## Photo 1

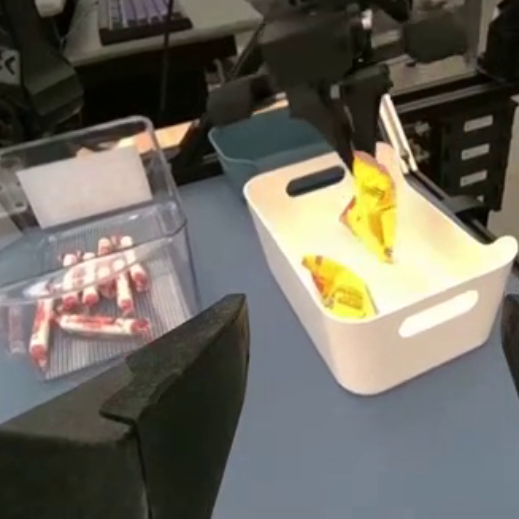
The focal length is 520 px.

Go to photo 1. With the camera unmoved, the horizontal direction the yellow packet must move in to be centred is left.
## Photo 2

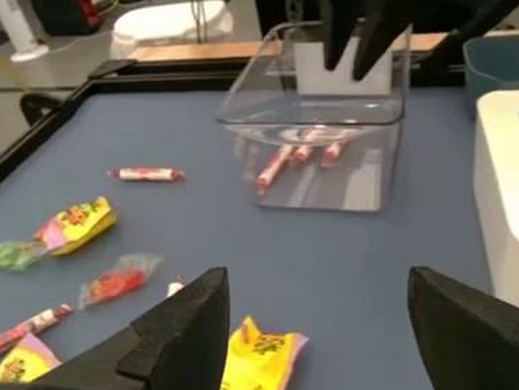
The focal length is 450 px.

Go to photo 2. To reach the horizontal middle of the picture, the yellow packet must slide right.
